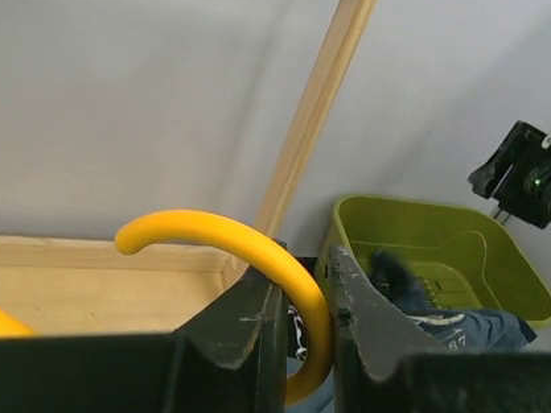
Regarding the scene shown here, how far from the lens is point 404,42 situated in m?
0.725

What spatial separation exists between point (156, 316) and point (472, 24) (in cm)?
64.3

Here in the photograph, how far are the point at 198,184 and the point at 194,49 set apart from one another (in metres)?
0.227

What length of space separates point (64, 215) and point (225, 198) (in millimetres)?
241

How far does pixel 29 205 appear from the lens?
2.518ft

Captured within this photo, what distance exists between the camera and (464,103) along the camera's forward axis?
0.835 m

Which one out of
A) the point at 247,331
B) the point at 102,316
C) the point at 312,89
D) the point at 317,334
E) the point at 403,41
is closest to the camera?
the point at 247,331

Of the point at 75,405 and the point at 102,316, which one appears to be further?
the point at 102,316

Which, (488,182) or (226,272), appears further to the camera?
(226,272)

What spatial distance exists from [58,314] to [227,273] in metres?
0.258

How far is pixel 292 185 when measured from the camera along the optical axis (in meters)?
0.622

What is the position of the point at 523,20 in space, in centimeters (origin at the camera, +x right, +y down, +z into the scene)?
(38.1, -28.6, 74.6)

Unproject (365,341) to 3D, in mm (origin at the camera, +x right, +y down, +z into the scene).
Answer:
(14, 21, 79)

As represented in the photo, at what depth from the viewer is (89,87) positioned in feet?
2.170

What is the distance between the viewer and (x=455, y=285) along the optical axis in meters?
1.031

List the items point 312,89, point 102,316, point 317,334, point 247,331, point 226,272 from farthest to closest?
1. point 226,272
2. point 102,316
3. point 312,89
4. point 317,334
5. point 247,331

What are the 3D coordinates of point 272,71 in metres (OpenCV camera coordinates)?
(-0.003, -0.185, 0.703)

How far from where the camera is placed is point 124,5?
600 millimetres

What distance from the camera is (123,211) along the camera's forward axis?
0.817 meters

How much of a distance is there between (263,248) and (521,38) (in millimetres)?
809

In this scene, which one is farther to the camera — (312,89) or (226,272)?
(226,272)

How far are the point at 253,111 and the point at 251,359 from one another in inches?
27.06

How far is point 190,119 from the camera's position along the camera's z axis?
727mm
